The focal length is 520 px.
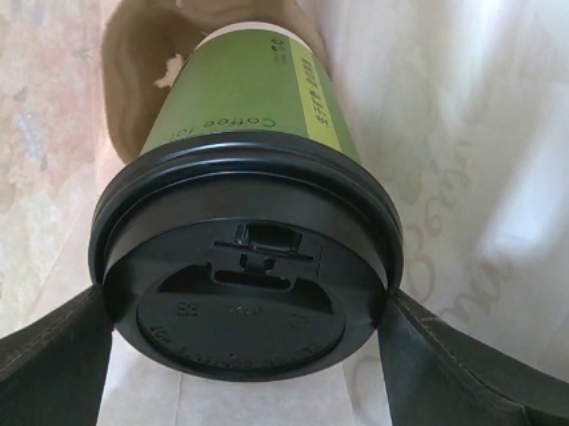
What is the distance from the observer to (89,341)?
11.7cm

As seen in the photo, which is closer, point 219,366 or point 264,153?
point 264,153

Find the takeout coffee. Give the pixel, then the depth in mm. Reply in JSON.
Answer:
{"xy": [240, 113], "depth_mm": 134}

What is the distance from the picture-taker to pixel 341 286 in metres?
0.12

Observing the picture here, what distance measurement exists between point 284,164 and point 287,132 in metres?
0.01

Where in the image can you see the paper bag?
(507,167)

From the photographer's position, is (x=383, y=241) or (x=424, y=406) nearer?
(x=424, y=406)

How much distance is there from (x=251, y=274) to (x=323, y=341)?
1.23 inches

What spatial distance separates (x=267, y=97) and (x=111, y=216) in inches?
2.06

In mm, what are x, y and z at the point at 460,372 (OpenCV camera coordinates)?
(28, 25, 83)

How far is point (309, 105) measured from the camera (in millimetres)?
148

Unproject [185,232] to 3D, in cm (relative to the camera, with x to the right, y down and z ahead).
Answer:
(-2.2, 0.4, 11.3)

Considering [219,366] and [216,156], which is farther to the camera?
[219,366]

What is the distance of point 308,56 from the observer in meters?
0.18

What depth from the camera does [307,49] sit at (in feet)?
0.62

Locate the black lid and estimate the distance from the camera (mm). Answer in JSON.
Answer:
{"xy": [240, 340], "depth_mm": 139}

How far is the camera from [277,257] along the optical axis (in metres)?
0.12

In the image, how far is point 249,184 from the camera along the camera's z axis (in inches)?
4.62

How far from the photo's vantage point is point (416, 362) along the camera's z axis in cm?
10.5

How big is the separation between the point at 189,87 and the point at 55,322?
0.08 m
